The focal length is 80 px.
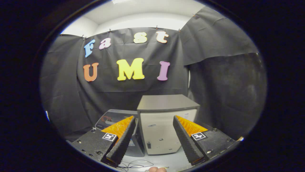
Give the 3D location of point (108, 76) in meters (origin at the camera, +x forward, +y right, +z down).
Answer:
(0.760, -0.531, -0.138)

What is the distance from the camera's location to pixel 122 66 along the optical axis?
76.3 centimetres

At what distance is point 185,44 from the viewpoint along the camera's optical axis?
836 millimetres

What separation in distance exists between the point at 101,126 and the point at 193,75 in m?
1.163

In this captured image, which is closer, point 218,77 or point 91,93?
point 218,77

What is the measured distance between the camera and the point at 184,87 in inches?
34.50

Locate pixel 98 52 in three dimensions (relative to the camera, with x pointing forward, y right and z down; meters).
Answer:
(0.673, -0.712, -0.508)

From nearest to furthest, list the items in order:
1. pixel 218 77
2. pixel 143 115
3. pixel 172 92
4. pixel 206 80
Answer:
pixel 143 115 < pixel 218 77 < pixel 206 80 < pixel 172 92

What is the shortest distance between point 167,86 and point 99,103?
904mm

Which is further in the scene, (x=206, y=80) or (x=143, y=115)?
(x=206, y=80)

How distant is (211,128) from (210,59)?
83.6 cm

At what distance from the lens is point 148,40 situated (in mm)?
761

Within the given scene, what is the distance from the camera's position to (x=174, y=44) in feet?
2.639

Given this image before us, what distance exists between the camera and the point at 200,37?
20.06 inches

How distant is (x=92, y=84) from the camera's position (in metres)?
0.731

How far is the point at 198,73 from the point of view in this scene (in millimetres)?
791

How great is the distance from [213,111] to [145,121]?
690 mm

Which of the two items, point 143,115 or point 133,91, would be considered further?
point 133,91

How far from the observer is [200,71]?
2.465 ft

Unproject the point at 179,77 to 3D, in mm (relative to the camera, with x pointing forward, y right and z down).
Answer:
(866, 292, -132)

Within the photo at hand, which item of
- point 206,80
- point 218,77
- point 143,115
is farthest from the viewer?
point 206,80

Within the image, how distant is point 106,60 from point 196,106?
99.6cm

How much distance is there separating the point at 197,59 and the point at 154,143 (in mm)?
991
